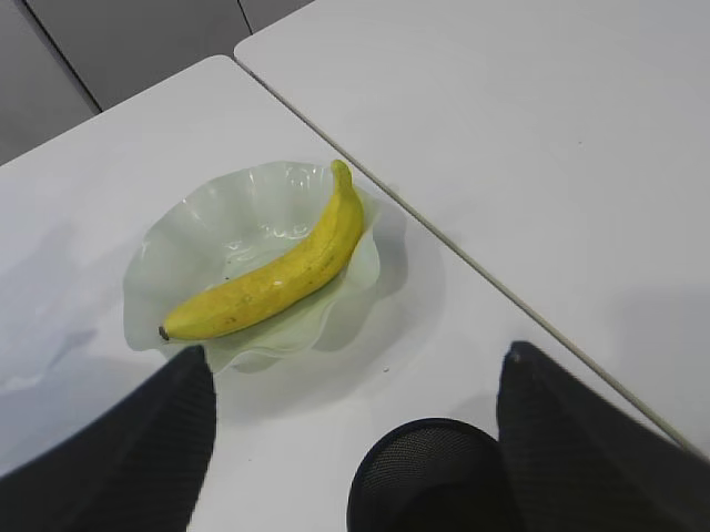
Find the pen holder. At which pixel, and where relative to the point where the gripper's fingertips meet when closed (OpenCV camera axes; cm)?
[427, 477], offset (4.2, 11.0, 19.8)

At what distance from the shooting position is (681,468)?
0.071 meters

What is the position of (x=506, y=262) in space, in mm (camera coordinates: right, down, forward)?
(125, 14, 459)

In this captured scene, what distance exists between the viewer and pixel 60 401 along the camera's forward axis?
46.7 centimetres

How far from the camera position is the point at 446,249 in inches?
18.94

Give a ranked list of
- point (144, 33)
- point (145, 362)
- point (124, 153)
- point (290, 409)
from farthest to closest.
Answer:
point (144, 33) > point (124, 153) > point (145, 362) > point (290, 409)

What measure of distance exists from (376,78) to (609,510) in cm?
65.8

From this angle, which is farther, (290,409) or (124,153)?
(124,153)

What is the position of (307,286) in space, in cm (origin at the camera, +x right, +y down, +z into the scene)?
(-4.2, 3.5, 46.1)

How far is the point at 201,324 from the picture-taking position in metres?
0.435

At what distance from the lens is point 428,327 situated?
433mm

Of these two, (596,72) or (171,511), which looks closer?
(171,511)

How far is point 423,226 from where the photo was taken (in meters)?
0.506

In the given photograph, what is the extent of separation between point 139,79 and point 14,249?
2.601 ft

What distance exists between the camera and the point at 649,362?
376mm

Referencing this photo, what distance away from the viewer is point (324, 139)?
0.632 meters

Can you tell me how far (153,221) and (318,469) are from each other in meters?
0.344

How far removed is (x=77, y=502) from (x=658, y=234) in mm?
468
